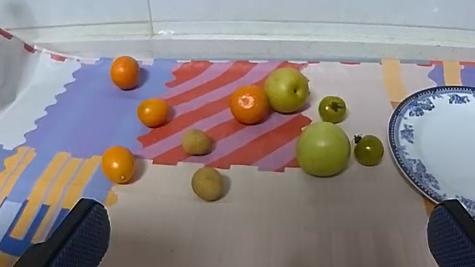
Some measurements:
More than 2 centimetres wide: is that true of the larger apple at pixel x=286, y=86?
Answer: Yes
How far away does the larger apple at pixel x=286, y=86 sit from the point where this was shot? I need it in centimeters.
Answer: 40.6 centimetres
